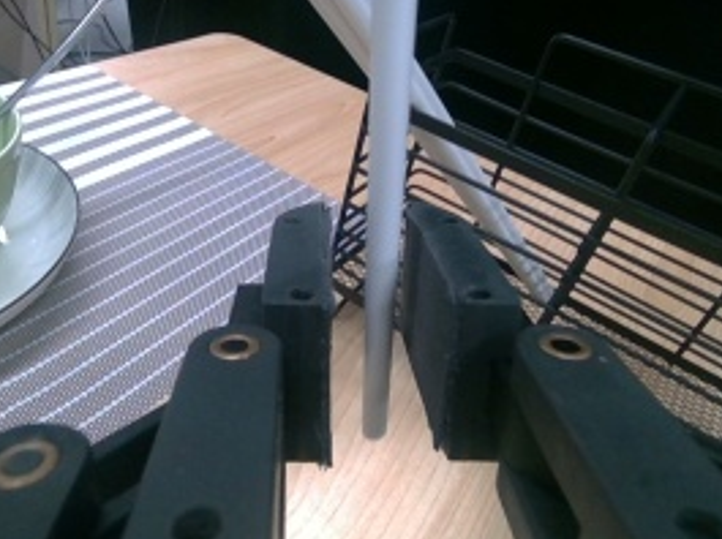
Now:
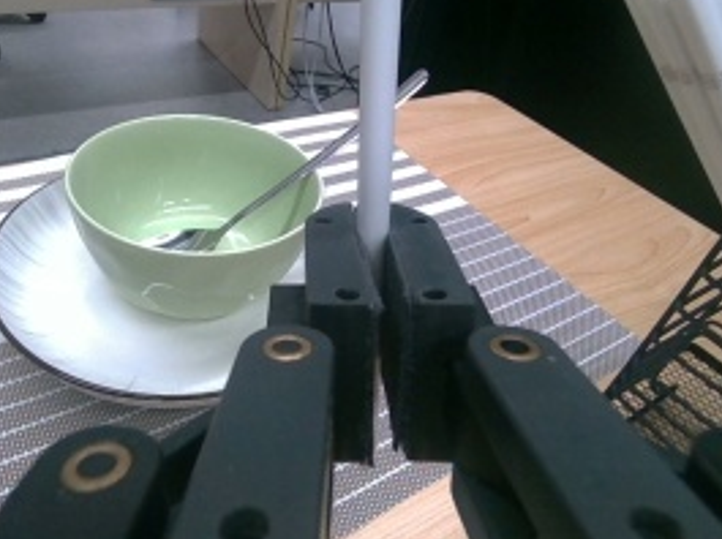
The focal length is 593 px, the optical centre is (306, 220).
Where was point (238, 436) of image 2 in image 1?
on the gripper
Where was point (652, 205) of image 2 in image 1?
hidden
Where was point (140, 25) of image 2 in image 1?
out of view
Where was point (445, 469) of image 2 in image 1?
hidden
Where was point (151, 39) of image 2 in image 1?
out of view
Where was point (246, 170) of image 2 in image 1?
out of view
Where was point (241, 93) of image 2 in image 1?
hidden
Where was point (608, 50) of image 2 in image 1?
out of view
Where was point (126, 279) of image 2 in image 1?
out of view
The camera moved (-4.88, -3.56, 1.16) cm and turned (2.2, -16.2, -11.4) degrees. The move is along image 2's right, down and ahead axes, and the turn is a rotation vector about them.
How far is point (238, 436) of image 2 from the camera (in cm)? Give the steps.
Match in image 1: it moves with the camera, so can't triangulate
Estimated depth ~ 5.7 cm
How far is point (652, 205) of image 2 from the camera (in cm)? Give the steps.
Match in image 1: hidden, so can't triangulate
Estimated depth ~ 47.1 cm
